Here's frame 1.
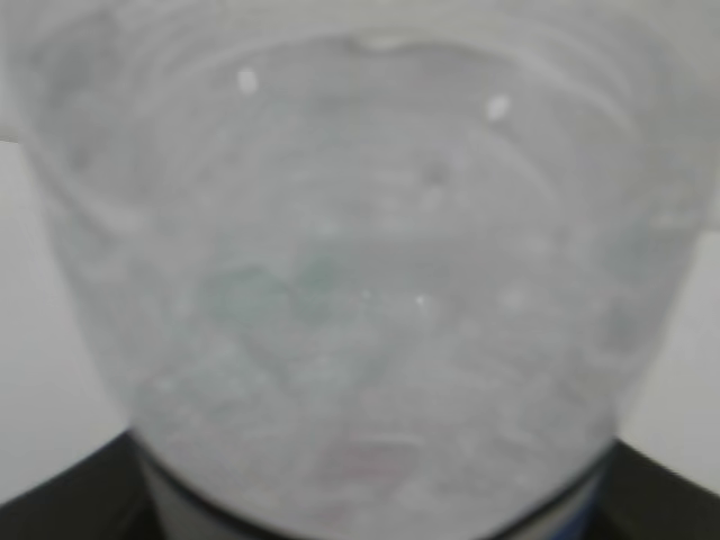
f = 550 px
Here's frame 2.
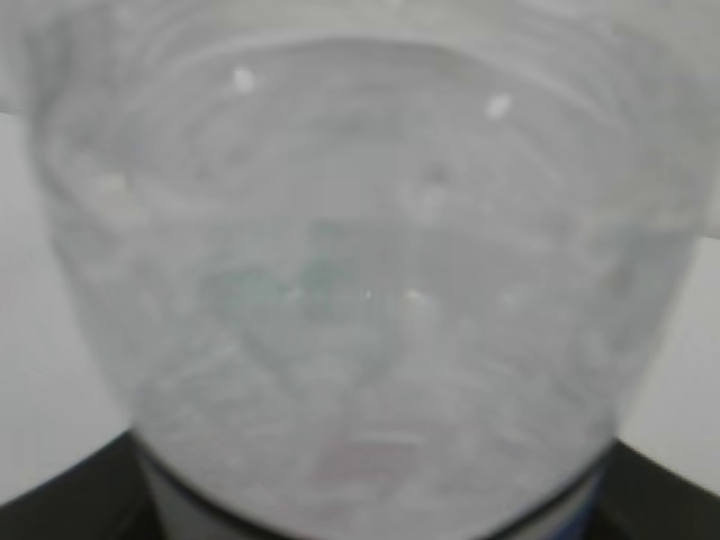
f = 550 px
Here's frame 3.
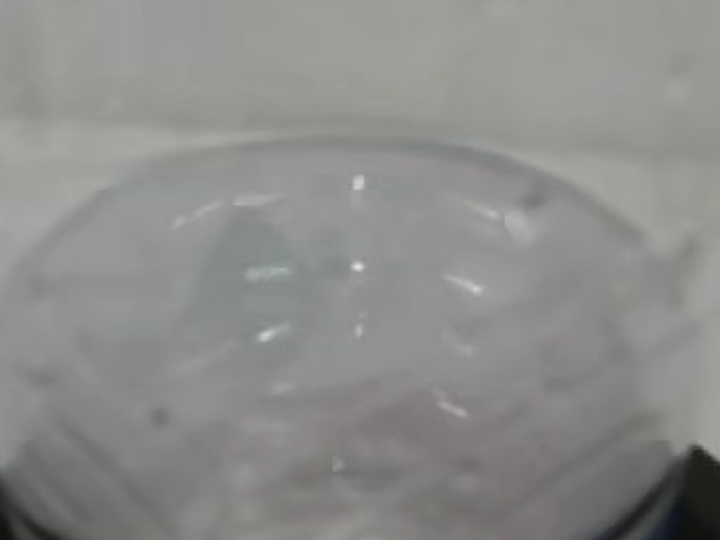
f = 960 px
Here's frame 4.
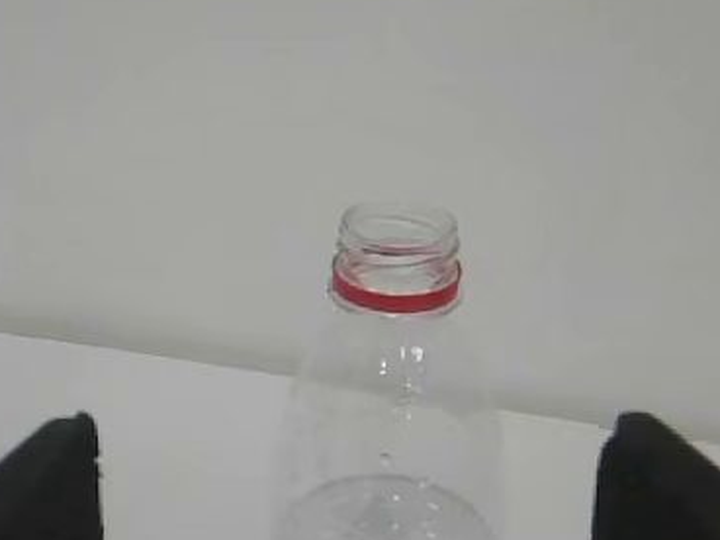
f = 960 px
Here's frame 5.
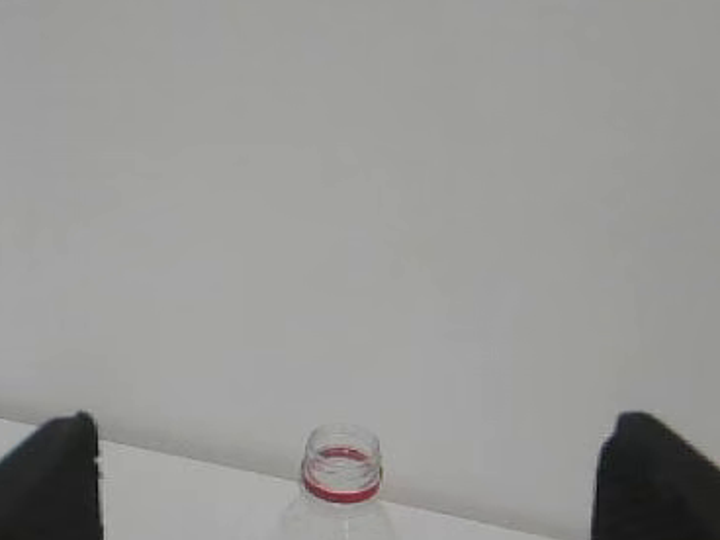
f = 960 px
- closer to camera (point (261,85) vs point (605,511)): point (605,511)
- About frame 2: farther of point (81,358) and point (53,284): point (53,284)
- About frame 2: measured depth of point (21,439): 25.6 centimeters
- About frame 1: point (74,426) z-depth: 26.2 centimeters
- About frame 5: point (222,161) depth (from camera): 60.7 centimeters
